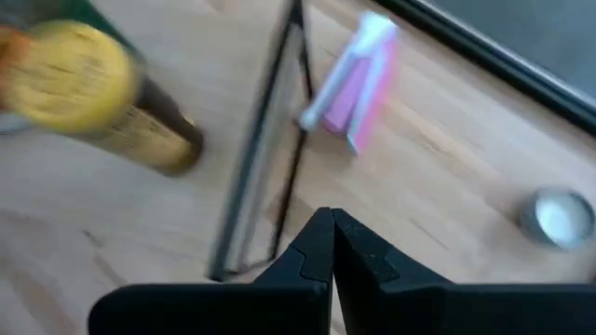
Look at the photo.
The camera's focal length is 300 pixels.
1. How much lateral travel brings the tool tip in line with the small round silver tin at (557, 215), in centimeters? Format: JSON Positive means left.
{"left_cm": -25.5}
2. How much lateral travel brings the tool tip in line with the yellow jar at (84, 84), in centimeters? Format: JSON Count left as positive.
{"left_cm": 16.0}
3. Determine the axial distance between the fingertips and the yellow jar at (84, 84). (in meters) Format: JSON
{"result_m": 0.115}
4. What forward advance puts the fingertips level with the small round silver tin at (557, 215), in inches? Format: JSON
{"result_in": 7.1}
